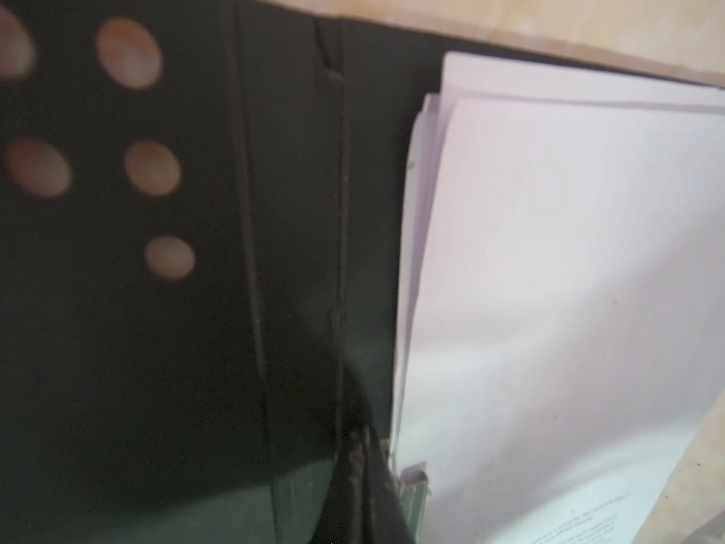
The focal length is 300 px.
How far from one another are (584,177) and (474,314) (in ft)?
0.152

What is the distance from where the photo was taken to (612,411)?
136mm

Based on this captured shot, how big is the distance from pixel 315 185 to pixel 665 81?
4.03 inches

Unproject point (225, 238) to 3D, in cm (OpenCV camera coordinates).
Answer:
(-2.8, -0.6, 6.1)

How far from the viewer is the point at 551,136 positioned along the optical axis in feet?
0.252

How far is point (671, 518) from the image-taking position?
0.938 feet

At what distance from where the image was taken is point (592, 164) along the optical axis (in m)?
0.084

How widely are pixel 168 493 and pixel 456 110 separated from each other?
0.111 m

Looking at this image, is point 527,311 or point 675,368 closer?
point 527,311

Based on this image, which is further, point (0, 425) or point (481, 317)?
point (481, 317)

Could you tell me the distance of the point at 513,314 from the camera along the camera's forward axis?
9.4cm

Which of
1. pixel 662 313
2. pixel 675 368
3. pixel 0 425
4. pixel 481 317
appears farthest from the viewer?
pixel 675 368

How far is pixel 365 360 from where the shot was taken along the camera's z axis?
0.084 meters

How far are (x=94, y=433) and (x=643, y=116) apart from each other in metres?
0.155

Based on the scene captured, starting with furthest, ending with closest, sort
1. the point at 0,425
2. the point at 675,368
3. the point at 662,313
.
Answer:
the point at 675,368
the point at 662,313
the point at 0,425

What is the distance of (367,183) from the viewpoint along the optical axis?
0.067 m

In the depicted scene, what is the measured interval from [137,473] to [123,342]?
3.3 centimetres

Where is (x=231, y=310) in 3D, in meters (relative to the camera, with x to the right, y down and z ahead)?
(-0.029, 0.008, 0.066)

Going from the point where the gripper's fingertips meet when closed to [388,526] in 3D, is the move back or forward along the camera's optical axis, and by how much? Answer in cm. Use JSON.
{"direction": "back", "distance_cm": 3.5}

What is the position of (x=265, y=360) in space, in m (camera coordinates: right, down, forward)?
(-0.023, 0.020, 0.073)

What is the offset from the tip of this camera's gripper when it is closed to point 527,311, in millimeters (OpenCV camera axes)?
(53, -39, 1)

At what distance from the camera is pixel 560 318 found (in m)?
0.101

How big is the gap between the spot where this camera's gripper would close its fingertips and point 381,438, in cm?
0.8

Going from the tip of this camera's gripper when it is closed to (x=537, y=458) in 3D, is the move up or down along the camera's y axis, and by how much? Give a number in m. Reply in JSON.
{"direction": "down", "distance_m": 0.023}

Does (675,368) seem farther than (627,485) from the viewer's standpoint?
No

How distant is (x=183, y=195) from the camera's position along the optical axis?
57mm

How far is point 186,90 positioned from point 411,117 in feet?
0.142
